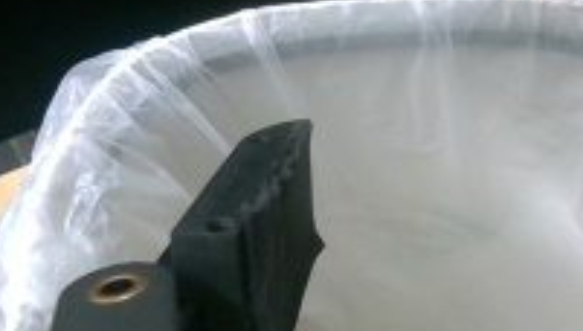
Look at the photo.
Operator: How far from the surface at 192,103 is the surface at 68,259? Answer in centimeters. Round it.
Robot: 7 centimeters
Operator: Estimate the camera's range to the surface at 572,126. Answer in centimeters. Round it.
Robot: 24 centimeters
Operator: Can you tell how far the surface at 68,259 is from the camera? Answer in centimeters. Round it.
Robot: 15 centimeters
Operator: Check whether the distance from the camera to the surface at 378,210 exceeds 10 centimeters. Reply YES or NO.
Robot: YES
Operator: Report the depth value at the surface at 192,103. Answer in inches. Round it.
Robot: 8 inches
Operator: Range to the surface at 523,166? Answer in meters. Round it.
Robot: 0.26 meters
